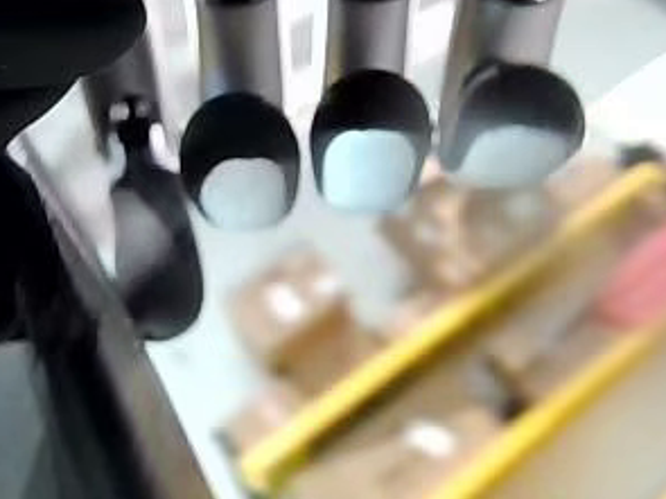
Compare the depth of the spot at (102, 308) and the spot at (472, 154); which is closer to the camera?
=> the spot at (102, 308)
depth check: the spot at (16, 321) beyond the spot at (179, 240)? (Y/N)
=> N
Distance from the spot at (102, 308) to the spot at (111, 389)?
=> 1.2 centimeters
Give me the range from the camera to the spot at (111, 389).
=> 6.9 centimeters
How far into the scene is the spot at (159, 389), counting from the camera?
=> 7.4 centimeters
